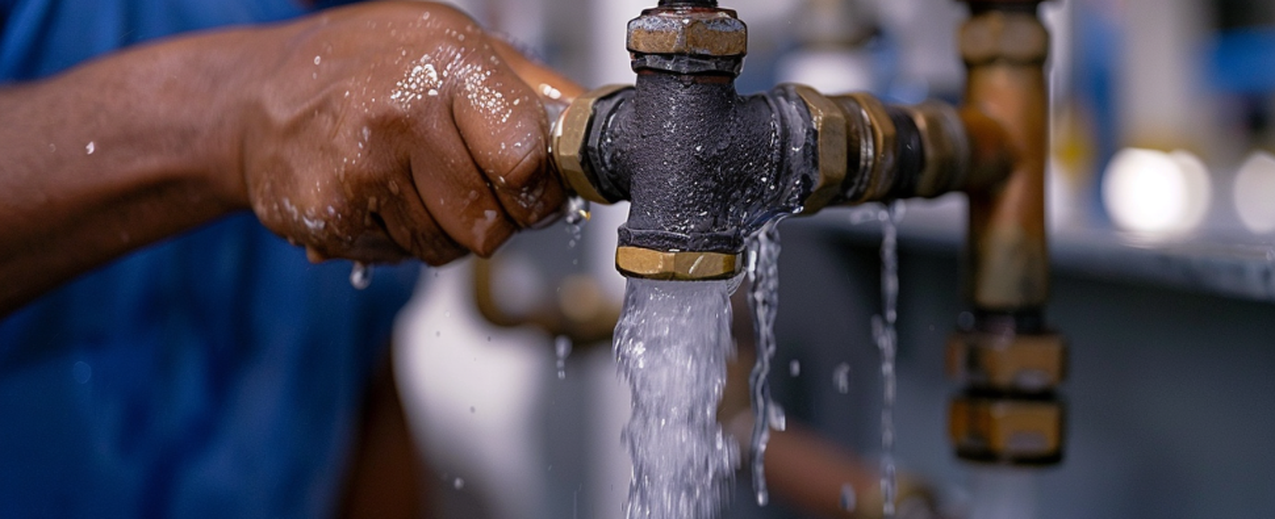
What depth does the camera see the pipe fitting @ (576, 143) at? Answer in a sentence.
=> I'd say 29.4 inches.
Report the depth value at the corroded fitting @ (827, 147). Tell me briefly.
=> Maybe 29.0 inches.
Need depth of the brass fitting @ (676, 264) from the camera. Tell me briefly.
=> Close to 27.9 inches.
